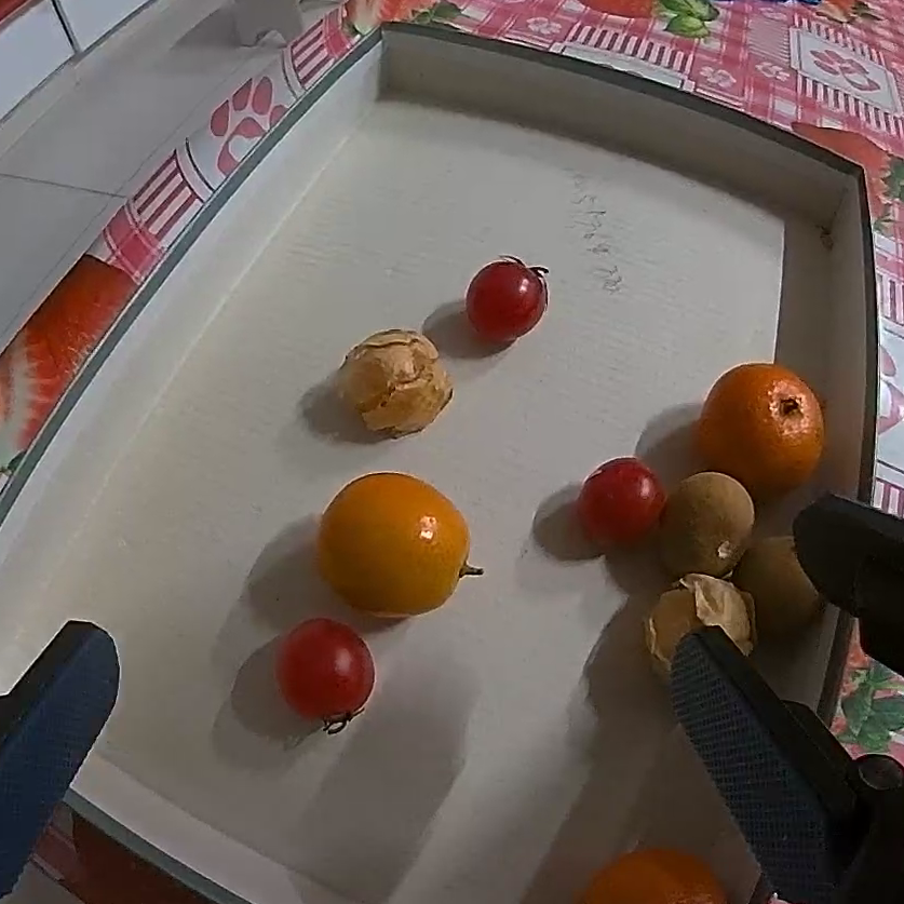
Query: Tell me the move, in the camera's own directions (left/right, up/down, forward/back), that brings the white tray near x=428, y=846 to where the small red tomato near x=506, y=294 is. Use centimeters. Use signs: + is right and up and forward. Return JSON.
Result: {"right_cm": 2.4, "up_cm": 14.2, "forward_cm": 4.8}
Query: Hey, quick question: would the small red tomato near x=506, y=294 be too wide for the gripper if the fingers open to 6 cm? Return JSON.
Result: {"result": false}
